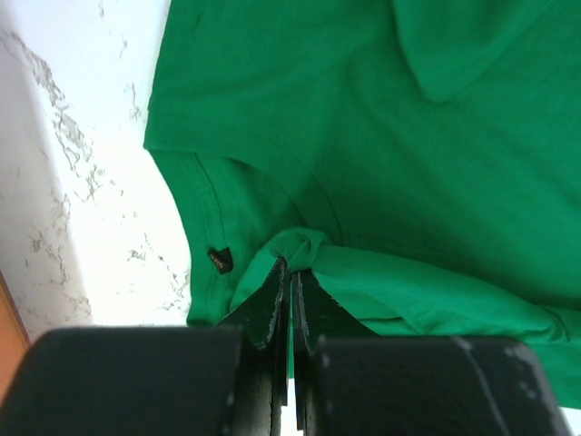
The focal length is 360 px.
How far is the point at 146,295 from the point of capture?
256 mm

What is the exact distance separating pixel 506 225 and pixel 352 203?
88 millimetres

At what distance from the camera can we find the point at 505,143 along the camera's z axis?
0.180 metres

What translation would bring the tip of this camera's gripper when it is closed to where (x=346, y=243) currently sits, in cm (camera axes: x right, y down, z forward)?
(3.3, -0.4, 7.0)

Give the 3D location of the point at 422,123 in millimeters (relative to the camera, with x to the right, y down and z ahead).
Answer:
(64, -49, 180)

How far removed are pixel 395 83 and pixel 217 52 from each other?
8.6cm

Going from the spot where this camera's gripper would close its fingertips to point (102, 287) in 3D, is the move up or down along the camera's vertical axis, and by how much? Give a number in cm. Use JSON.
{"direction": "down", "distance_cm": 3.1}

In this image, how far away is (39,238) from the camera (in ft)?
0.782

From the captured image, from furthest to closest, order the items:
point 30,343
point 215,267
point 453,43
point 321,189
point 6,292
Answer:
1. point 30,343
2. point 6,292
3. point 215,267
4. point 321,189
5. point 453,43

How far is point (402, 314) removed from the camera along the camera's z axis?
219mm

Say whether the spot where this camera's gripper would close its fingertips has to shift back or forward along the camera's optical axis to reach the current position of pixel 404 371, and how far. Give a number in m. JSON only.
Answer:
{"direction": "back", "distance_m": 0.118}

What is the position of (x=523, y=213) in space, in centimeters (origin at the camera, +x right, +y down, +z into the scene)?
(12.7, -0.4, 19.7)

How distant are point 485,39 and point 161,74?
5.85 inches

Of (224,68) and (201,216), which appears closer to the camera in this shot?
(224,68)

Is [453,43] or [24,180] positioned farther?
[24,180]

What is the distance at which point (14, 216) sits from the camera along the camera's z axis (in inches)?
9.11

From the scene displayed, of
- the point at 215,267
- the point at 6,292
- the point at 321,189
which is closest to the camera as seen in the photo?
the point at 321,189

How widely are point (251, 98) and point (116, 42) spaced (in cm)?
7.0

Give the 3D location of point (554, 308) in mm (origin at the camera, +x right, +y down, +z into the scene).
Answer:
(165, 57, 225)

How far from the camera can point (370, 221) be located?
0.212m

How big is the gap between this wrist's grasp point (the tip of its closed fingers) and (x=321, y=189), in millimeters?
68

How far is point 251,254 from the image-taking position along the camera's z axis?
0.733ft

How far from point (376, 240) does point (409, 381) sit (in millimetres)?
191

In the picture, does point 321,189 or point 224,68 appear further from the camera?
point 321,189

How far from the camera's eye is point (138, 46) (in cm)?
17.1

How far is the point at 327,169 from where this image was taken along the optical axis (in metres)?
0.200

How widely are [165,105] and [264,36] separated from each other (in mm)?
59
